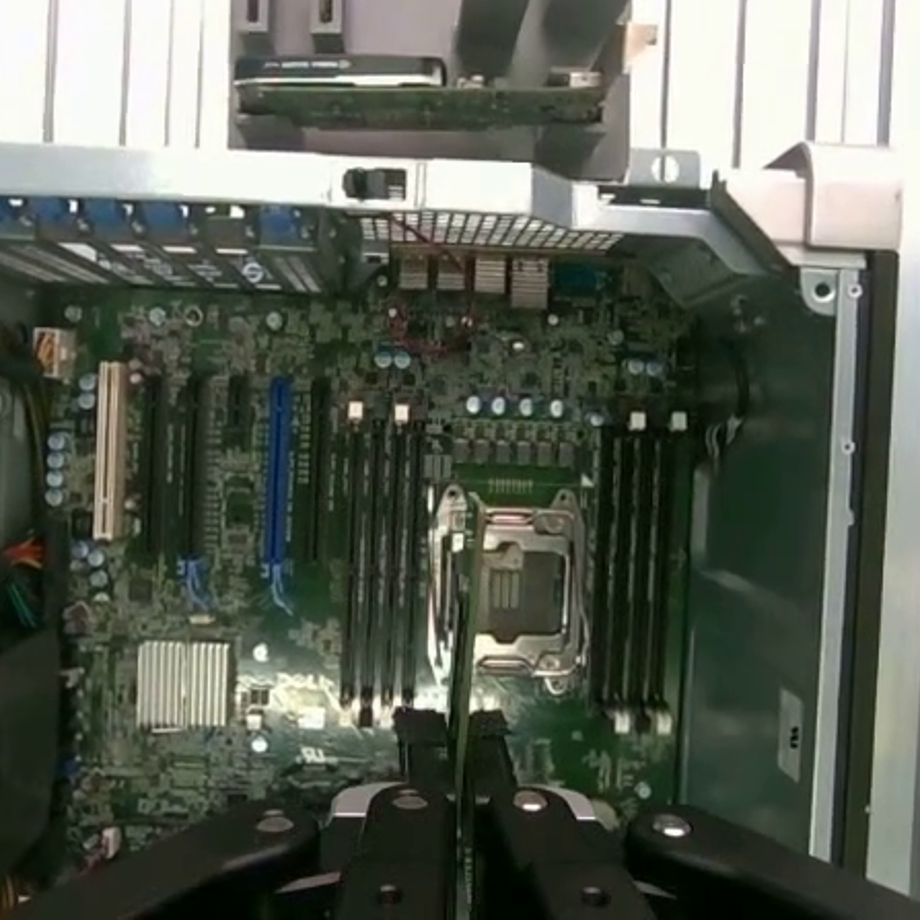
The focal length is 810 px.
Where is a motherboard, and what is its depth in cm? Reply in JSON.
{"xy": [270, 457], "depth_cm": 39.8}
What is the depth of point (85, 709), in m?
0.41
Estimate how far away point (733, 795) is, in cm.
34.6
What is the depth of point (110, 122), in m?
0.42
